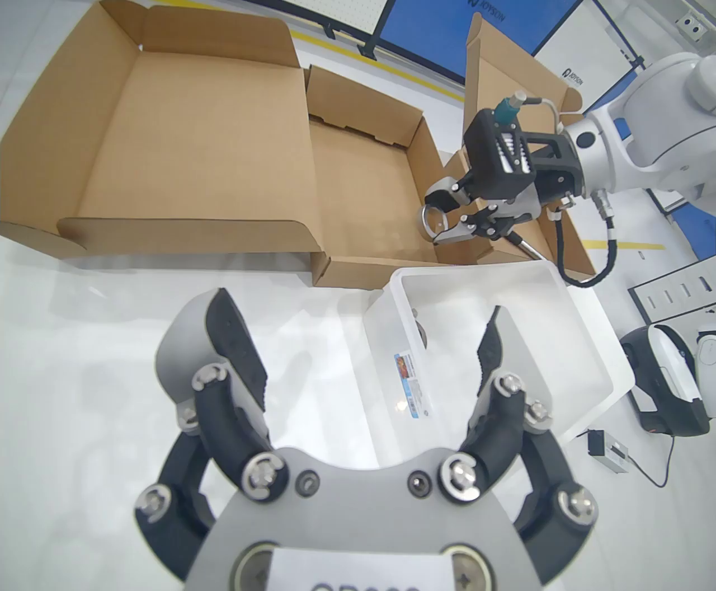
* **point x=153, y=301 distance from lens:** 243 mm
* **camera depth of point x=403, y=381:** 253 mm
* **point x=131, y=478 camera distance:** 189 mm
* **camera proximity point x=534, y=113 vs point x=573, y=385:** Point x=573, y=385
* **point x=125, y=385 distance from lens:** 210 mm
